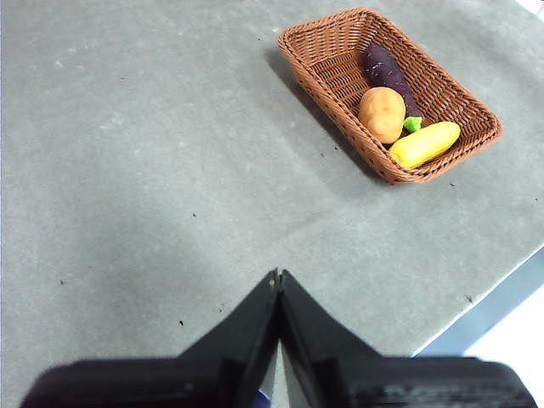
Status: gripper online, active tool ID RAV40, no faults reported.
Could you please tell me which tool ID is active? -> The active tool ID is RAV40.
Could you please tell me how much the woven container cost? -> Sorry, the photo can't show its price.
how wide the yellow corn located at 423,144 is? Answer in a sentence. -> To fit around the yellow corn located at 423,144, the fingers should spread 4.1 centimeters.
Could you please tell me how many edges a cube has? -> A cube has twelve edges.
what is distance between the orange-brown potato located at 382,114 and the yellow corn located at 423,144
Answer in a sentence. -> The vector from the orange-brown potato located at 382,114 to the yellow corn located at 423,144 has a length of 6.4 centimeters.
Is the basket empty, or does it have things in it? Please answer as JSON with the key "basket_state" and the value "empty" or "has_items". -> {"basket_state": "has_items"}
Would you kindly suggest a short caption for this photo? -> Produce in a basket on grey
Compared to 3 centimeters, is the orange-brown potato located at 382,114 wider? True or false? -> true
